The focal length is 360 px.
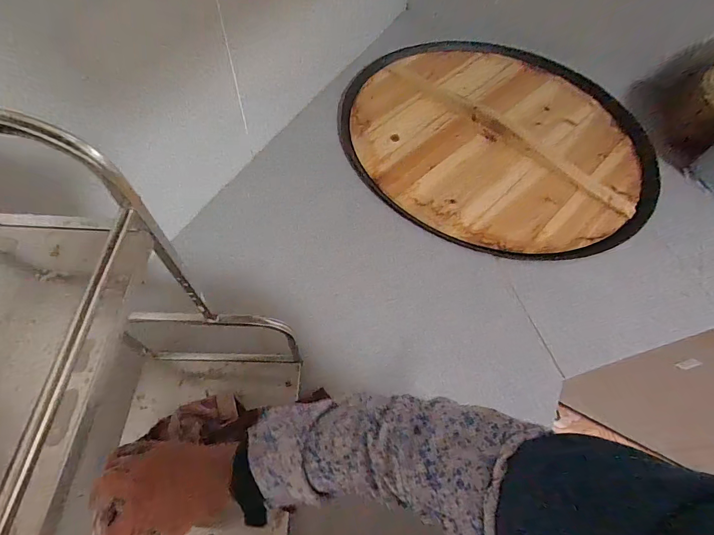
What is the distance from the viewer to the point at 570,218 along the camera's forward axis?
28.90 inches

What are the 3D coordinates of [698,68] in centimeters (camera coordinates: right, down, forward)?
(81.1, -47.4, 85.3)

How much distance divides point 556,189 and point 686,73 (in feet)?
1.645

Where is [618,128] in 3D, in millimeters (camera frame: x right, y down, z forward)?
(615, -327, 846)

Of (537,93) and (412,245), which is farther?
(537,93)

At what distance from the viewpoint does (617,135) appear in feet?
2.771

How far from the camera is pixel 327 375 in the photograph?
538 millimetres

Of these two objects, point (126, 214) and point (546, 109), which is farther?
point (546, 109)

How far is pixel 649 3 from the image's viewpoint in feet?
3.234

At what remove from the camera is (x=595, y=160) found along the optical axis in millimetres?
845

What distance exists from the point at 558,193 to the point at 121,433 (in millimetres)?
865

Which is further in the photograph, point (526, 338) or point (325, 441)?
point (526, 338)

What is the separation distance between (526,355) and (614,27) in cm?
111.1

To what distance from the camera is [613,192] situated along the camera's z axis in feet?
2.481

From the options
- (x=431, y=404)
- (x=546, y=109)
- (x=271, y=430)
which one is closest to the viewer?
(x=431, y=404)

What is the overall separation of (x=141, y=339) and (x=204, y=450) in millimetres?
173

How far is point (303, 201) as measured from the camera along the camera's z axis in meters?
0.719

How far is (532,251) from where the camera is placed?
68.5 centimetres

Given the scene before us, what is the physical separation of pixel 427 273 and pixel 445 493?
14.75 inches

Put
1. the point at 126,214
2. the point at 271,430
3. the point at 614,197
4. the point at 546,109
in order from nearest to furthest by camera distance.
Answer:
the point at 126,214 < the point at 271,430 < the point at 614,197 < the point at 546,109

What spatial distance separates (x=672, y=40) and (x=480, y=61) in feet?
1.554

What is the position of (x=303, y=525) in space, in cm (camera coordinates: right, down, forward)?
(-6.9, 33.4, 46.4)

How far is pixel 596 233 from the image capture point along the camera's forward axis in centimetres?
72.8
